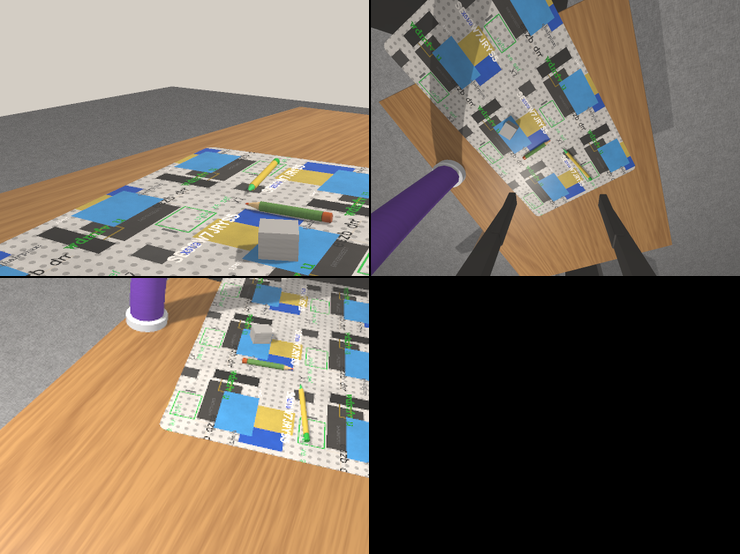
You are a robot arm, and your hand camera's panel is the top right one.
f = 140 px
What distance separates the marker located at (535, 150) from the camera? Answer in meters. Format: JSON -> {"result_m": 0.407}
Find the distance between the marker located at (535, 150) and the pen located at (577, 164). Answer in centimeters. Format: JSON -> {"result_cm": 13.4}
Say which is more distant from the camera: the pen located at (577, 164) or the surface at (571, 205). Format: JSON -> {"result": "surface at (571, 205)"}
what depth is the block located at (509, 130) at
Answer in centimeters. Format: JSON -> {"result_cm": 37.0}
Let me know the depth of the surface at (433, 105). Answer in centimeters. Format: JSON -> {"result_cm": 37.3}
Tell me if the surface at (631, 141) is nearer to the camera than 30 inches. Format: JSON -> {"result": true}
